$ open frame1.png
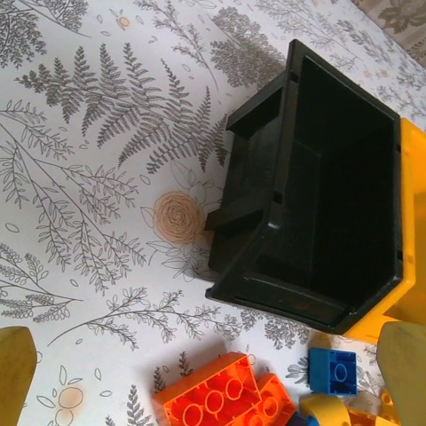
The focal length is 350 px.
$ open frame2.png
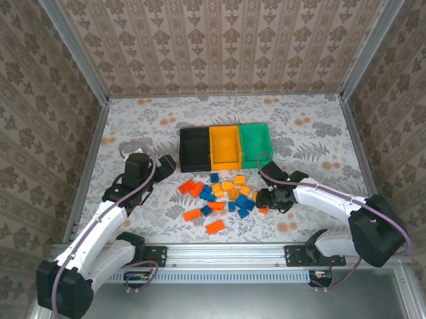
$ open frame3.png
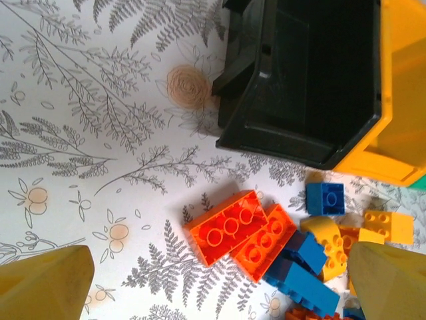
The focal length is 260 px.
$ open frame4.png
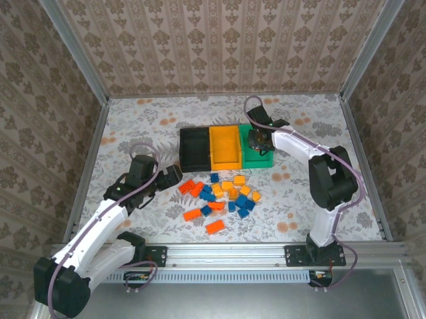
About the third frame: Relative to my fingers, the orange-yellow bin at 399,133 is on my right.
